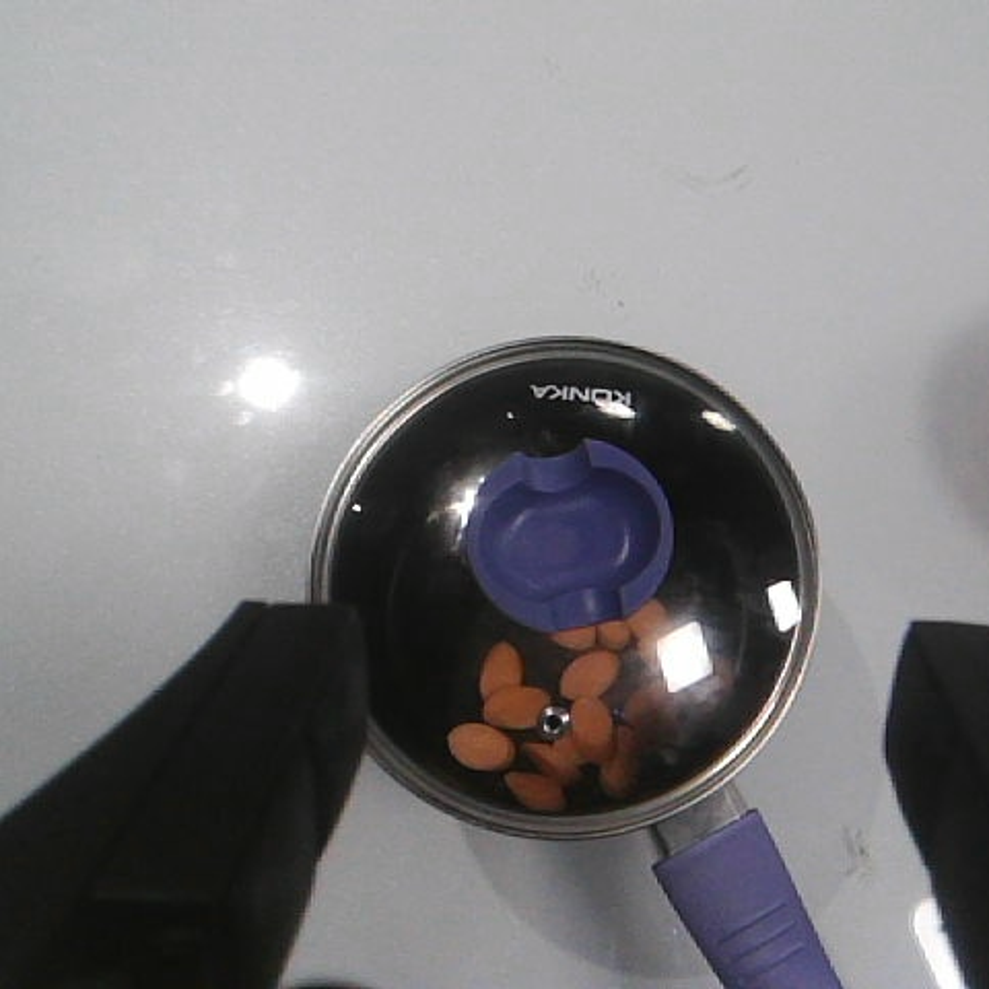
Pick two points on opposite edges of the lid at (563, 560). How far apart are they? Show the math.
True size: about 17.0 cm
Opposite edges: (483, 352), (660, 814)
Apparent size = sqrt((660 - 483)^2 + (814 - 352)^2) = 495 px
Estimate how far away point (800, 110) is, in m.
0.512
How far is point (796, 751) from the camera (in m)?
0.408
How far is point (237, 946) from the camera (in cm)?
7.3
